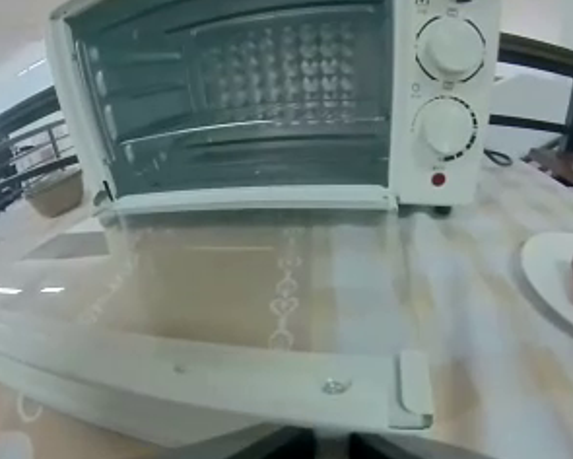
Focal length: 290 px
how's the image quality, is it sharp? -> Not very, it's a bit soft and blurry with a washed-out look.
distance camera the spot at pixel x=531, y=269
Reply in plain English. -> 17.2 cm from the camera.
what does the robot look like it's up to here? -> It looks like it's opening or closing the door of a toaster oven.
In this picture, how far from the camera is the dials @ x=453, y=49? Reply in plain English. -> I'd estimate 18.6 cm.
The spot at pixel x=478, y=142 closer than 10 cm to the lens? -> no
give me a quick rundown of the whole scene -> A white toaster oven sits on a table with a patterned, checked covering, and its glass door is hanging open toward the camera. Its control panel with round white knobs is on the right side, and part of a white plate shows at the right edge. A tan container and some dark railings are visible in the background on the left.
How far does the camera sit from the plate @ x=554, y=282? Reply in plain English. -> That's 15.9 cm.
